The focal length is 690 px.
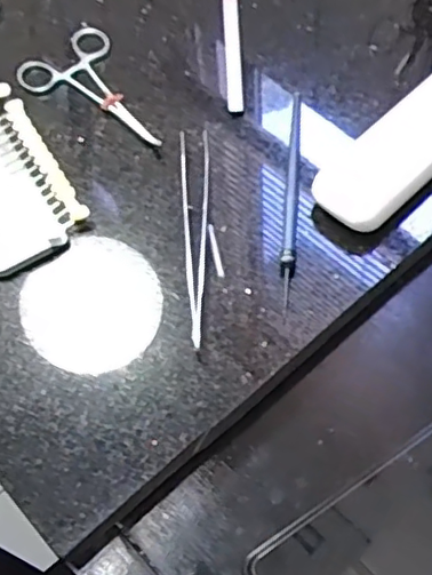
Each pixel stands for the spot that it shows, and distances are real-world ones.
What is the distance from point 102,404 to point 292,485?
11.0 cm

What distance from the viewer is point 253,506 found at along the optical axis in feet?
1.144

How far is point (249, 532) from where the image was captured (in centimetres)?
34.2

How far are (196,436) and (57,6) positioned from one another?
34.2 cm

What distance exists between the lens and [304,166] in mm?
430

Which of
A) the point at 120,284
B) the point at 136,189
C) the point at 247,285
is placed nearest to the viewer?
the point at 247,285

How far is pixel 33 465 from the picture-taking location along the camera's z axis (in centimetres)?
34.3

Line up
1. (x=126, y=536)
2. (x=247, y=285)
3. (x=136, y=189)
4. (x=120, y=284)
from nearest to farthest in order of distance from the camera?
(x=126, y=536) → (x=247, y=285) → (x=136, y=189) → (x=120, y=284)

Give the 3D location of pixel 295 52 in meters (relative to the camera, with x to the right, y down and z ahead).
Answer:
(0.054, -0.155, 0.488)

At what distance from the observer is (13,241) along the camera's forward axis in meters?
0.406

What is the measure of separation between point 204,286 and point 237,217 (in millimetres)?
53

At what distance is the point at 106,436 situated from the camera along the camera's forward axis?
351 millimetres

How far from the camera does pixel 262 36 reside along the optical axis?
49.7cm

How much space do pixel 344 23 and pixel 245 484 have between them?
0.327 meters

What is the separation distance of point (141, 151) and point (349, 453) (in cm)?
22.8

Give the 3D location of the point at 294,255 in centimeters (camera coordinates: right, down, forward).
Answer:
(4.5, -1.7, 40.0)

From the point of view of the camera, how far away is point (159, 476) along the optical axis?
342mm

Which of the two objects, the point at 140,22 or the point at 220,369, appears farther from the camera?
the point at 140,22

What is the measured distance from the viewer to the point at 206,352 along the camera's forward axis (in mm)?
370

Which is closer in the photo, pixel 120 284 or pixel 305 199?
pixel 305 199

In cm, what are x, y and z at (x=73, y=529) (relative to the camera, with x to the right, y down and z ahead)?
(-7.1, 12.0, 32.7)

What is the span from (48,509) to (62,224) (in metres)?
0.170
